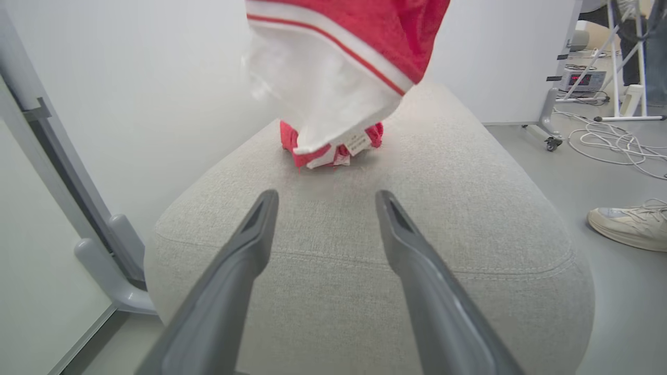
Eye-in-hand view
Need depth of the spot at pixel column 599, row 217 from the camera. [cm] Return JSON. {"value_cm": 70.3}
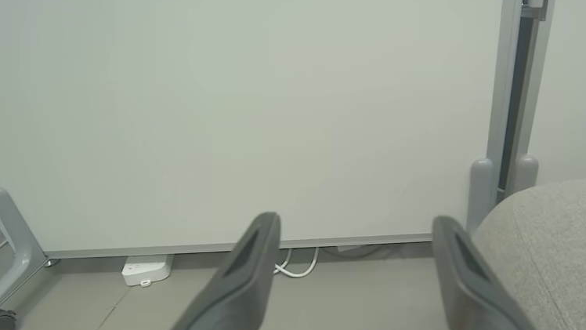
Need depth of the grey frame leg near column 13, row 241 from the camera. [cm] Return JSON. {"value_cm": 88.1}
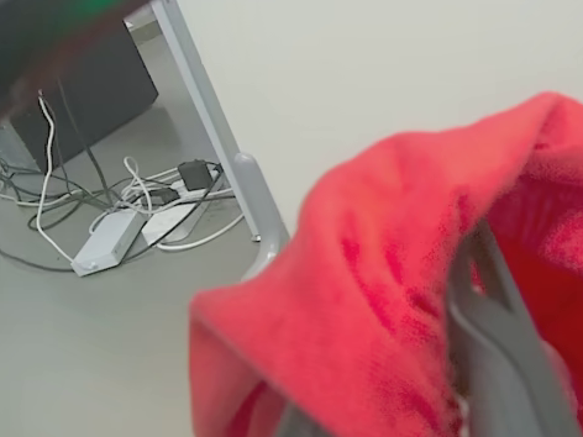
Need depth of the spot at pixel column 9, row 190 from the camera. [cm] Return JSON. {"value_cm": 195.2}
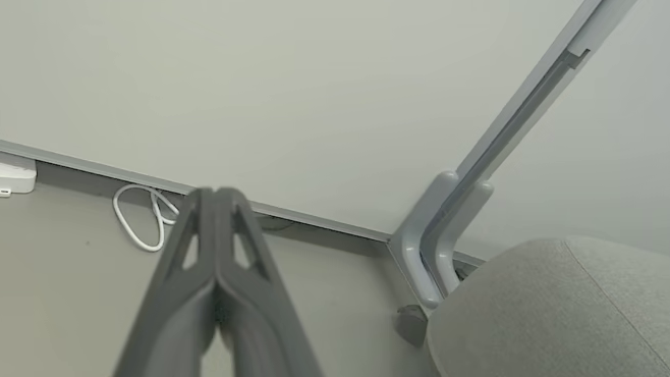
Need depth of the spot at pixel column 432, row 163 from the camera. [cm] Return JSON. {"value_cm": 90.2}
